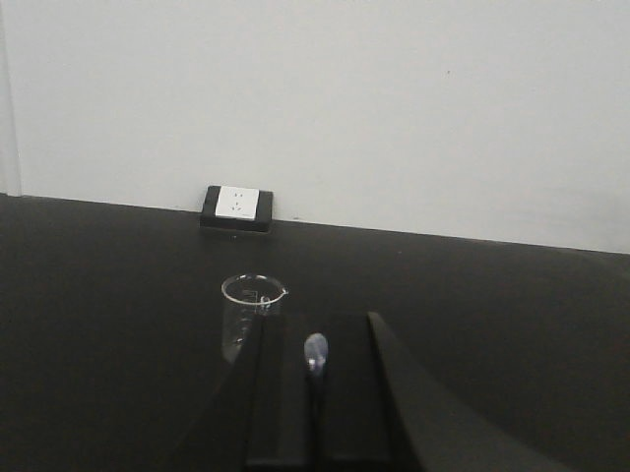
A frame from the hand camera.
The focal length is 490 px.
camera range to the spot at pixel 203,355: 24 inches.
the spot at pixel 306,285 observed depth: 32 inches.
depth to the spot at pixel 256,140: 42 inches.
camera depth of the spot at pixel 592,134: 42 inches.
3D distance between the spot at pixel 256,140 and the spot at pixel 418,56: 15 inches.
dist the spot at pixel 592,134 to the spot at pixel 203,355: 37 inches.
